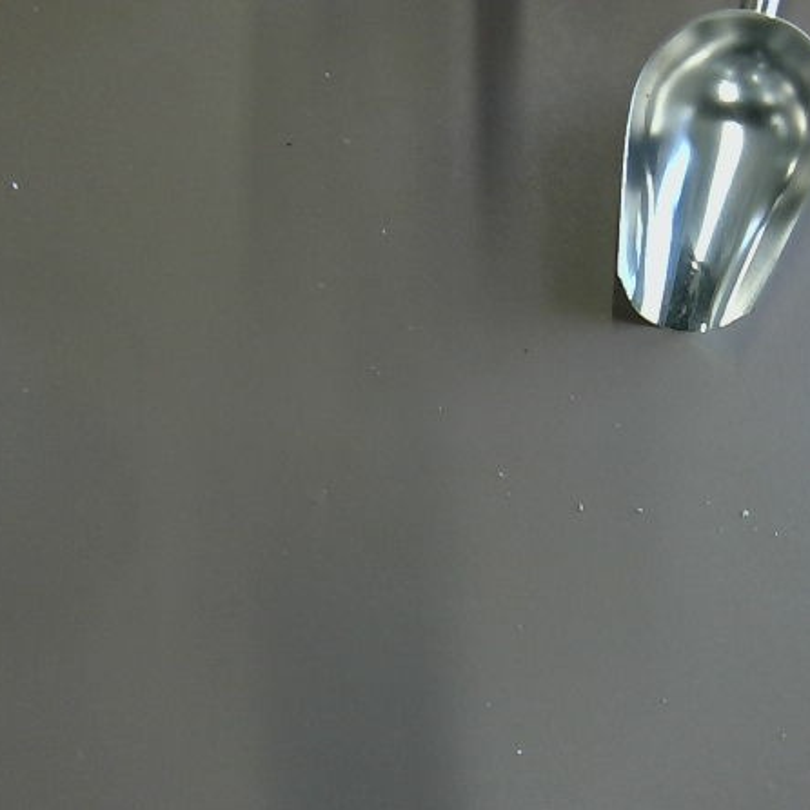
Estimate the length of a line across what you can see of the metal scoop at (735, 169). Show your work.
Real size ≈ 9.2 cm
Endpoints: (629, 127), (806, 198)
Apparent size = √((806 - 629)² + (198 - 127)²) = 191 px
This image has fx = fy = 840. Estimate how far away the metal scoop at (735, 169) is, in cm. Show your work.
Depth = focal length · real size / apparent size = 840 · 9.2 / 191 = 40.5 cm
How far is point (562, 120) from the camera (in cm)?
44.6
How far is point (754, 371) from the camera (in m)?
0.425
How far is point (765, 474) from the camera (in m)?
0.419
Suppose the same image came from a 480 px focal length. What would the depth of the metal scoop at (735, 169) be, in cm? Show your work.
Depth = focal length · real size / apparent size = 480 · 9.2 / 191 = 23.1 cm
